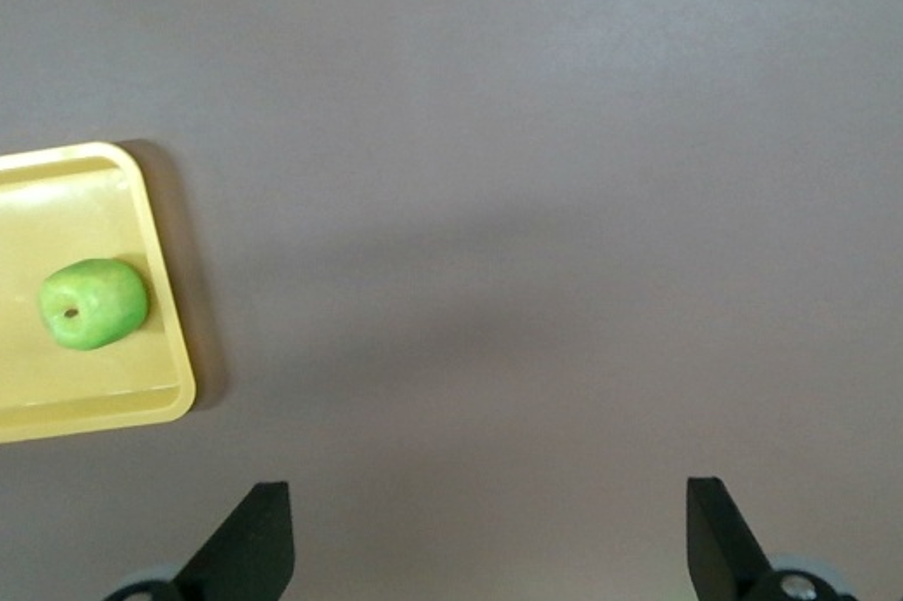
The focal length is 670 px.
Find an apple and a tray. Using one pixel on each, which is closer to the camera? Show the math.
Apple: pixel (96, 303), depth ≈ 56.2 cm
Tray: pixel (77, 412), depth ≈ 63.6 cm
Comparison: 56.2 < 63.6
Closer: apple
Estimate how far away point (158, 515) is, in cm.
68.0
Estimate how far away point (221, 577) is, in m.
0.116
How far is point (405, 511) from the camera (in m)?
0.669
